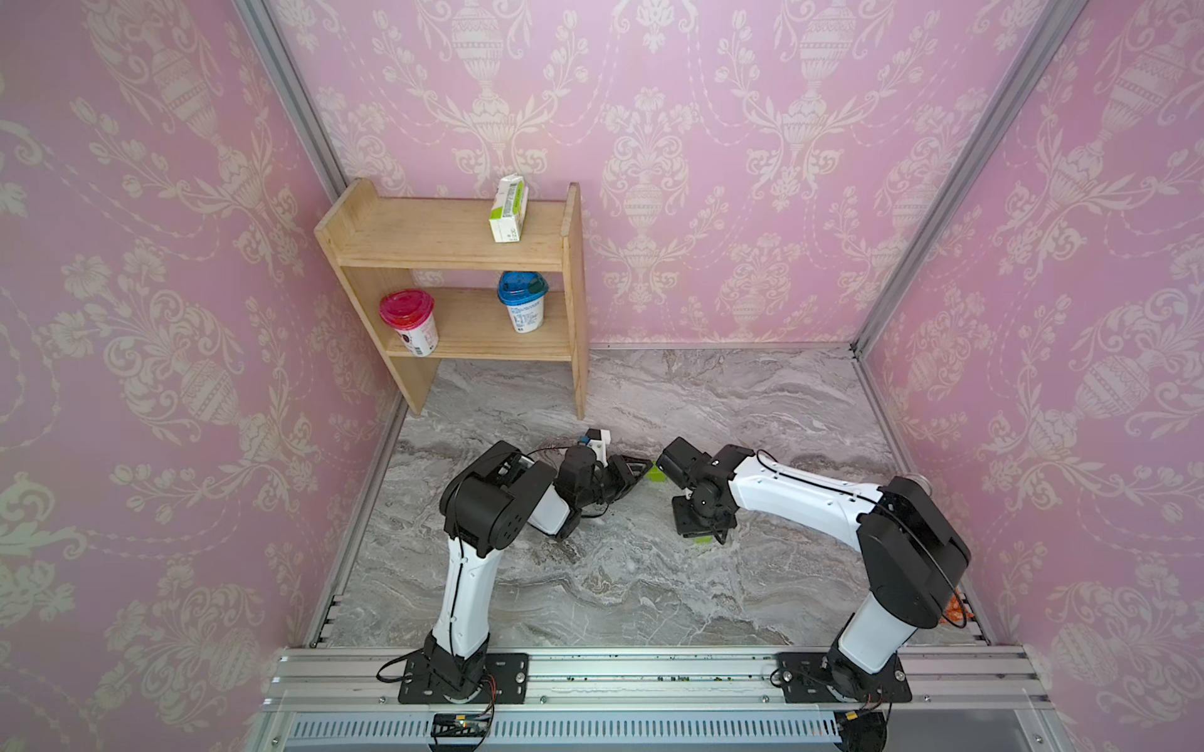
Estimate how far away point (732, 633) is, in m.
0.798
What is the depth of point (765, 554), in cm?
88.3
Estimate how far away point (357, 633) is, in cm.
80.6
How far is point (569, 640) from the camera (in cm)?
79.5
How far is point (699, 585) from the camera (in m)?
0.847
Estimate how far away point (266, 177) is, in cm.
74.0
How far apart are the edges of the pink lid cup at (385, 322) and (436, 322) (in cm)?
8.5
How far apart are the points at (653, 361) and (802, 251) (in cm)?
42.9
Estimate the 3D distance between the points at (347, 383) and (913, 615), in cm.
102.3
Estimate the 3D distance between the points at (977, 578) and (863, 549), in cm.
62.9
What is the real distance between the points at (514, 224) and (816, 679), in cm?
88.2
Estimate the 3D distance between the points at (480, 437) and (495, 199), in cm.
51.3
